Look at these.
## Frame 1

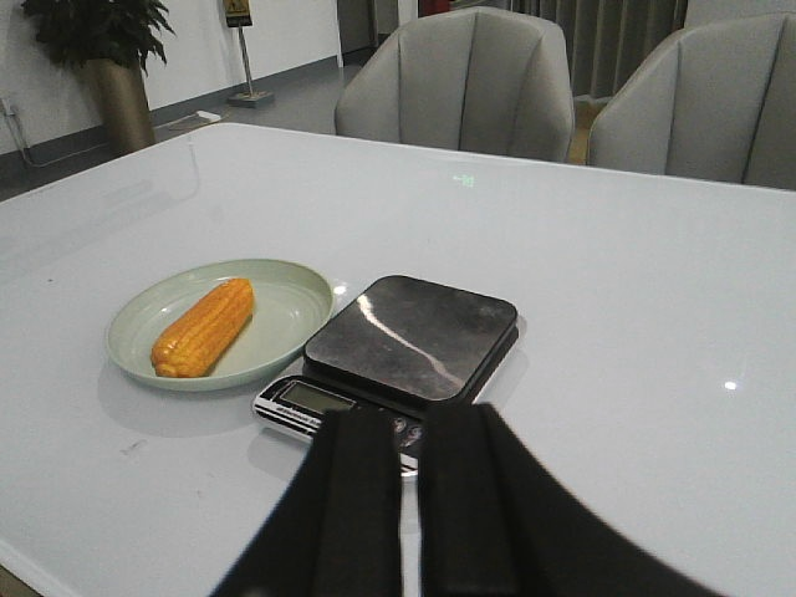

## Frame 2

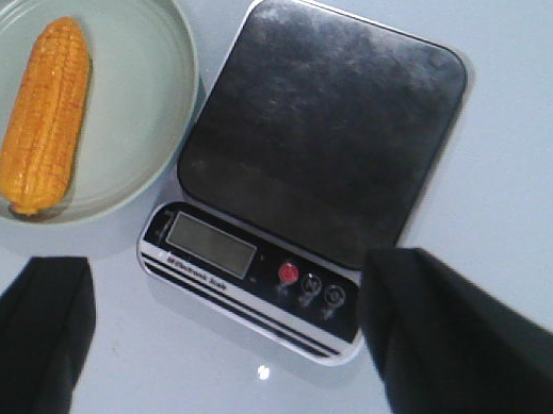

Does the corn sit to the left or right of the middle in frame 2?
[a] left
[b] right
[a] left
